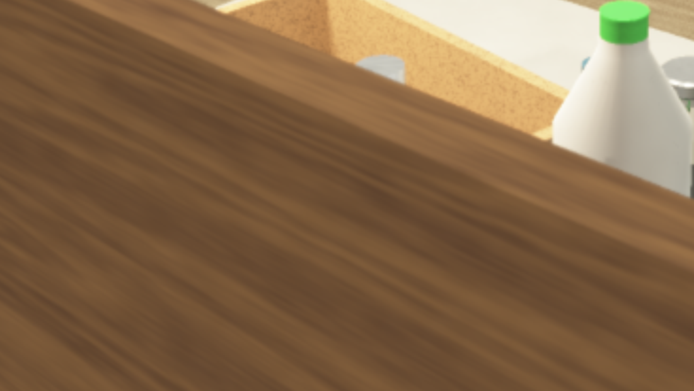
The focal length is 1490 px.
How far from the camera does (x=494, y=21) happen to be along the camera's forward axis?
1668mm

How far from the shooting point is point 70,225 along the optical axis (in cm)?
43.4

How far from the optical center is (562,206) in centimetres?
27.4

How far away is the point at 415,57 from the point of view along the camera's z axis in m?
1.273

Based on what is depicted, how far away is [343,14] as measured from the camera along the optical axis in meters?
1.350

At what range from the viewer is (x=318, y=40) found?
1.380 m

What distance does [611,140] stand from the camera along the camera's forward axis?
2.975 ft

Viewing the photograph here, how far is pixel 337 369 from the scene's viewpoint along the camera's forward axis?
1.158ft

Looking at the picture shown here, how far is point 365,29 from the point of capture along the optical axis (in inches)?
52.18
